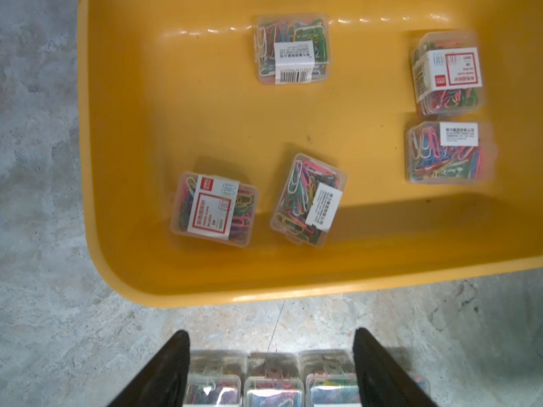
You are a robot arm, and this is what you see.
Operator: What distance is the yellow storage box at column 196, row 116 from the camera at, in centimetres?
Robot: 22.8 centimetres.
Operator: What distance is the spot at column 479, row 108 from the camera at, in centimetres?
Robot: 22.9 centimetres.
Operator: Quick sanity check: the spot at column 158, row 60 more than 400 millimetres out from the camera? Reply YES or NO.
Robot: NO.
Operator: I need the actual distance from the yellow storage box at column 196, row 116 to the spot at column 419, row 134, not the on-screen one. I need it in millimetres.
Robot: 214 millimetres.
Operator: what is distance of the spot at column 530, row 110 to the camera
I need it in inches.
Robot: 7.9 inches.
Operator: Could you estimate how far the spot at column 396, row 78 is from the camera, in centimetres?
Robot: 23.5 centimetres.
